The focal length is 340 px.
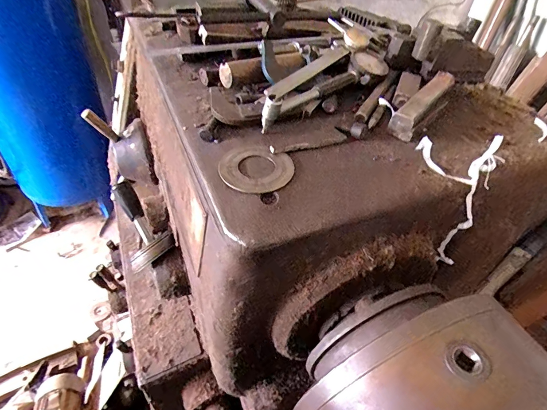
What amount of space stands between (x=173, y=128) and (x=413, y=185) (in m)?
0.30

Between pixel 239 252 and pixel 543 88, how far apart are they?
6.057 feet

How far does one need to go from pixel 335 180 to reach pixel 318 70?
6.71 inches

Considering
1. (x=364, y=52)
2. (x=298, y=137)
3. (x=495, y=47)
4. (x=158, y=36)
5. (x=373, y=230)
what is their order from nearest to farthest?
1. (x=373, y=230)
2. (x=298, y=137)
3. (x=364, y=52)
4. (x=158, y=36)
5. (x=495, y=47)

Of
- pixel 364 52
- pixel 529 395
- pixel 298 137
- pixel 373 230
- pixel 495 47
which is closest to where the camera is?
pixel 529 395

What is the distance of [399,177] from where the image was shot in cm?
35.5

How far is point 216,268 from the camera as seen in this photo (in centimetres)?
33.3

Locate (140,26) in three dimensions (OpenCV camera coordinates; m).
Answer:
(-0.243, -0.326, 0.625)

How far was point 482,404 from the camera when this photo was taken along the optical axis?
24.1 centimetres

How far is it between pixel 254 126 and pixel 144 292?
0.45 metres

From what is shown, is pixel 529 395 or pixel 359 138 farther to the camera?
pixel 359 138

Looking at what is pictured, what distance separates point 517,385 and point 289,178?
241 mm

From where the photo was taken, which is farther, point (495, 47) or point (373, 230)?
point (495, 47)

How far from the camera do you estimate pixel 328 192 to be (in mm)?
330

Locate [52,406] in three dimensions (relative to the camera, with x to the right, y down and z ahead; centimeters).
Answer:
(-65.9, 60.1, 102.1)

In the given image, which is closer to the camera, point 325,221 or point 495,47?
point 325,221

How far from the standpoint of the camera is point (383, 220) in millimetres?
340

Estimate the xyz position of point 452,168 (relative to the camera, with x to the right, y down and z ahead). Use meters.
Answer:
(0.197, -0.040, 0.376)

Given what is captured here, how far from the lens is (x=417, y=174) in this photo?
0.36 meters

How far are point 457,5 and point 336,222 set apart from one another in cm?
201.3

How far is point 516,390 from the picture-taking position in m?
0.24

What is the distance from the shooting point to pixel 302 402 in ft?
1.04

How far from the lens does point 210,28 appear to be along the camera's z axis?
1.679 ft
